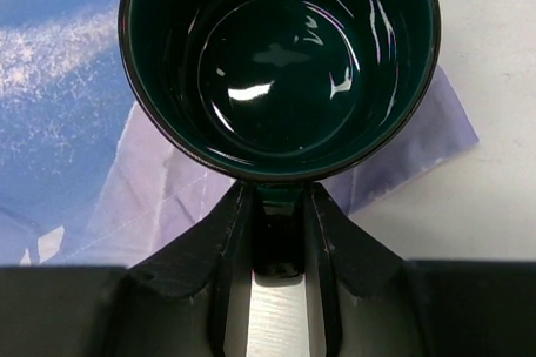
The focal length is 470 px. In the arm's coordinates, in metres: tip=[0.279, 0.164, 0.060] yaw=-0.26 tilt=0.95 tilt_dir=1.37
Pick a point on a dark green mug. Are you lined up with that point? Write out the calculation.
Dark green mug: at (276, 22)
Going straight down, the gripper lands at: (278, 190)
Gap right in the picture: about -0.004 m
Gap up in the picture: about 0.065 m
Picture right, in the arm's axes = (cos(yaw), sin(yaw)) = (cos(-0.26), sin(-0.26)) = (0.966, -0.257)
Picture up, in the arm's axes = (-sin(yaw), cos(yaw)) = (0.257, 0.966)
Move = gap right * picture right + gap up * picture up = -0.004 * (0.966, -0.257) + 0.065 * (0.257, 0.966) = (0.013, 0.064) m
New position = tip + move = (0.279, 0.164) + (0.013, 0.064) = (0.292, 0.228) m
Distance to move = sqrt(0.013^2 + 0.064^2) = 0.065 m
Lined up (within 0.02 m)? 0.065 >= 0.02, so no
